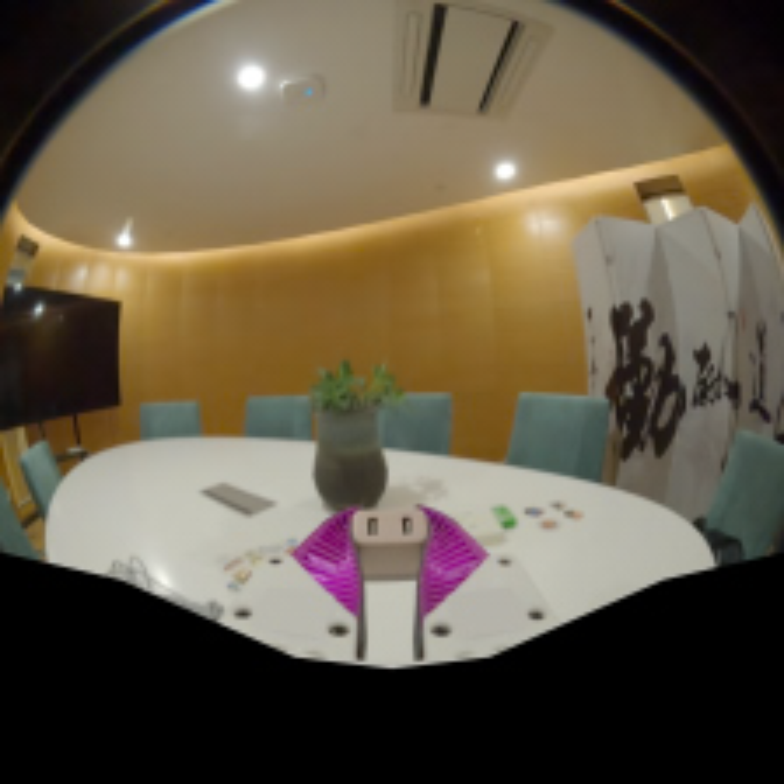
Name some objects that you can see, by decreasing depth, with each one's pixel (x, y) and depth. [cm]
teal chair: [288, 418], 177.9 cm
teal chair: [421, 421], 167.5 cm
teal chair: [155, 418], 159.9 cm
teal chair: [565, 435], 117.8 cm
gray rectangular box: [246, 502], 78.6 cm
gray vase: [351, 470], 73.0 cm
green potted plant: [351, 470], 73.0 cm
small green object: [502, 512], 65.4 cm

